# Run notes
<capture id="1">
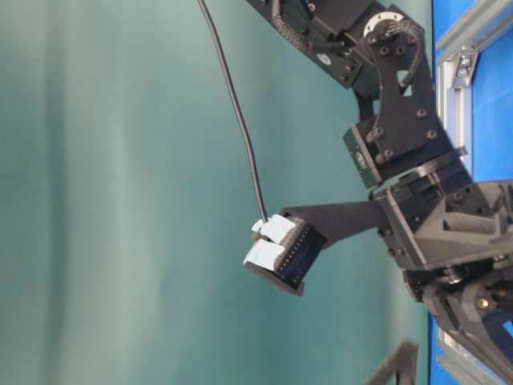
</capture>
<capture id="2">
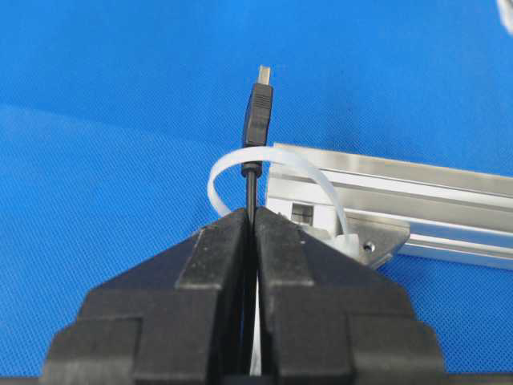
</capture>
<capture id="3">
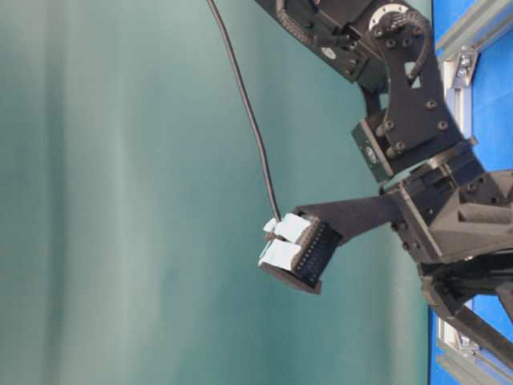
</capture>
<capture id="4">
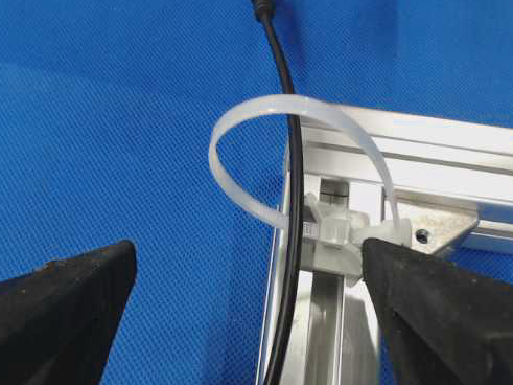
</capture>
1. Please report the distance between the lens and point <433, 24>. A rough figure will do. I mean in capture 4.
Point <433, 24> sits about 10 inches away.
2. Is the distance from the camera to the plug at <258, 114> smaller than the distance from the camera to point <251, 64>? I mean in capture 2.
yes
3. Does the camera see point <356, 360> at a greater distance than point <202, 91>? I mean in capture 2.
no
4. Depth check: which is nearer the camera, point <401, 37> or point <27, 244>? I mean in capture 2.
point <27, 244>
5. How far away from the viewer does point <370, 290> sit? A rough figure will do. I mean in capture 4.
That's 6 inches.
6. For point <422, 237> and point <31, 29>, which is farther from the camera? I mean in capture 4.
Probably point <31, 29>.
